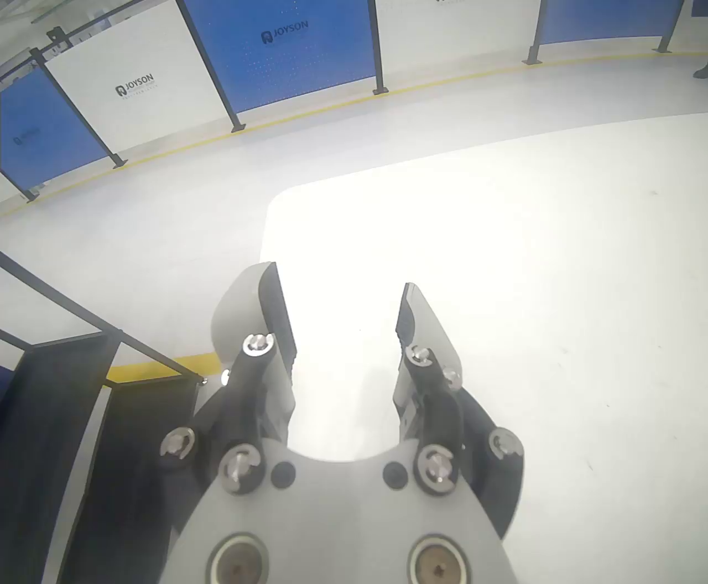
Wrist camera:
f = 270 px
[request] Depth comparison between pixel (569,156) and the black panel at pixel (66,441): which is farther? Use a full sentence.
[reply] Between the black panel at pixel (66,441) and pixel (569,156), the one that lies farther from the camera is the black panel at pixel (66,441).
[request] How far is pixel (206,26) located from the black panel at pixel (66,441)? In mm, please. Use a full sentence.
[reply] The distance separating pixel (206,26) and the black panel at pixel (66,441) is roughly 2985 millimetres.
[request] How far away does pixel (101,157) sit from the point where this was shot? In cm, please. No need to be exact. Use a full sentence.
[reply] Looking through the camera, pixel (101,157) is about 281 centimetres away.
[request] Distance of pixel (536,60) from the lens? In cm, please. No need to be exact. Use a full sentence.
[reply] The distance between the lens and pixel (536,60) is 238 centimetres.
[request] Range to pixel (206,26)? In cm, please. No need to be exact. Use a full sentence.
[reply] Pixel (206,26) appears at a camera distance of 202 centimetres.
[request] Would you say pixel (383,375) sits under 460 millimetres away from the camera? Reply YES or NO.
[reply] YES
